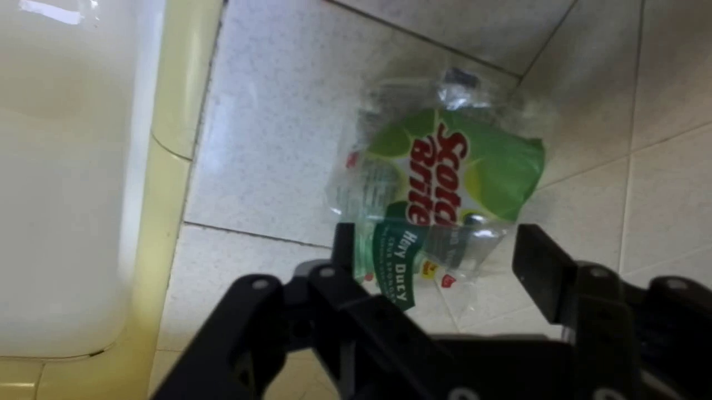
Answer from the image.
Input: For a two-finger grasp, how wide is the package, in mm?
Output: 72
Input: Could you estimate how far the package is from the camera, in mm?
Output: 145
